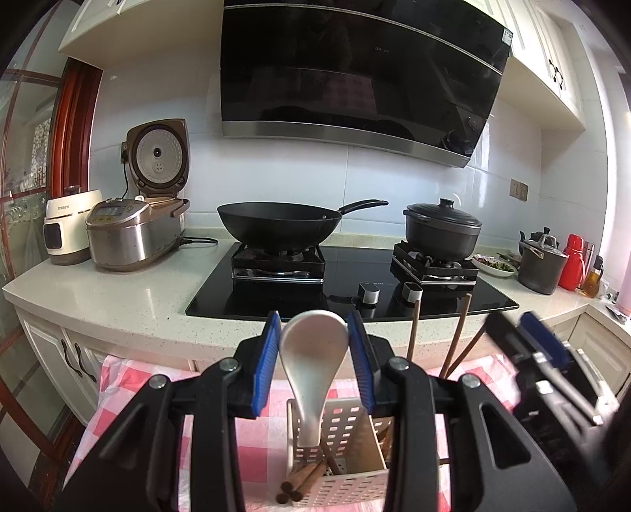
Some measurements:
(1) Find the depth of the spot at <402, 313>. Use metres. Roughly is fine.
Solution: 0.45
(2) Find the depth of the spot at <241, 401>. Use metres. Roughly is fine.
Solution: 0.07
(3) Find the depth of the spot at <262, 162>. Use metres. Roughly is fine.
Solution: 0.80
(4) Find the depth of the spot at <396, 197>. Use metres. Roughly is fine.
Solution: 0.89
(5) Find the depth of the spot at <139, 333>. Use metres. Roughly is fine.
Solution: 0.32
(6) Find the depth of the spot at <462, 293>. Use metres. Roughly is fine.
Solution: 0.55
